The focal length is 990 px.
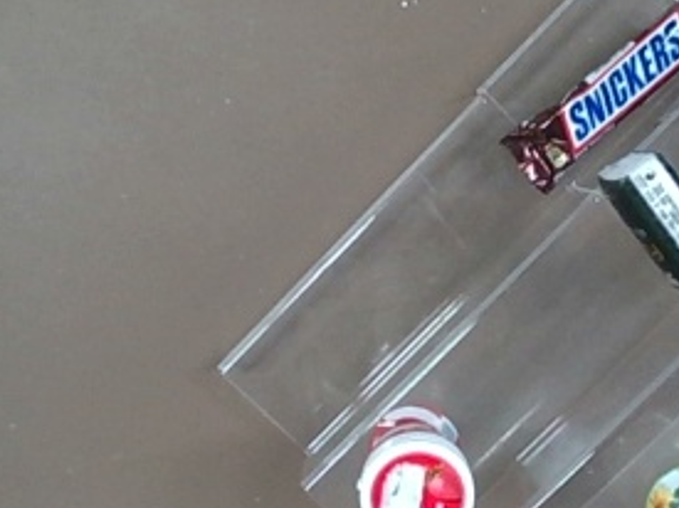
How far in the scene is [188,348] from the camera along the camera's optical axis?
0.609 metres

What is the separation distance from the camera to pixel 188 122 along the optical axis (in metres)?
0.599

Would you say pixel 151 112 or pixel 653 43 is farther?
pixel 151 112

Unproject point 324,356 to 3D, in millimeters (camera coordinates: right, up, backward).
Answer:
(-9, -63, -603)

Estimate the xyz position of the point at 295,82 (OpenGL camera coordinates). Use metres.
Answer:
(-0.025, 0.100, -0.595)

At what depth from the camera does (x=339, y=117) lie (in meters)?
0.595

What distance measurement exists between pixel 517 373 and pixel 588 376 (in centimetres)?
4.5

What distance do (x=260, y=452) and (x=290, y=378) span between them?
0.170 feet

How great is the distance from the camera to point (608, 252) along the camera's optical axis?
1.923 feet

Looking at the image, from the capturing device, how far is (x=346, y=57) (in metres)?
0.592

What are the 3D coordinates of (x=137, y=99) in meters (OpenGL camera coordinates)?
(-0.117, 0.089, -0.600)

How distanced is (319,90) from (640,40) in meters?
0.190

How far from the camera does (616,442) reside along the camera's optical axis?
574 mm

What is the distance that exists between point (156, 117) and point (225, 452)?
207mm

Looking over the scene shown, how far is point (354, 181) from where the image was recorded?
596 millimetres

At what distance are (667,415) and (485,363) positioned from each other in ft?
0.375

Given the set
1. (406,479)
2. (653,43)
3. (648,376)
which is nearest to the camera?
(406,479)

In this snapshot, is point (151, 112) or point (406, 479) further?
point (151, 112)

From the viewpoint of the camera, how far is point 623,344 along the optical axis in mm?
590

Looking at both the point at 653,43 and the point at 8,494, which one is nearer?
the point at 653,43

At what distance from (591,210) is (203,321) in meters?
0.243

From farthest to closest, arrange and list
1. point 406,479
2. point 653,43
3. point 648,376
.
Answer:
point 648,376, point 653,43, point 406,479

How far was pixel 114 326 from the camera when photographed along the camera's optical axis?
61.0 centimetres
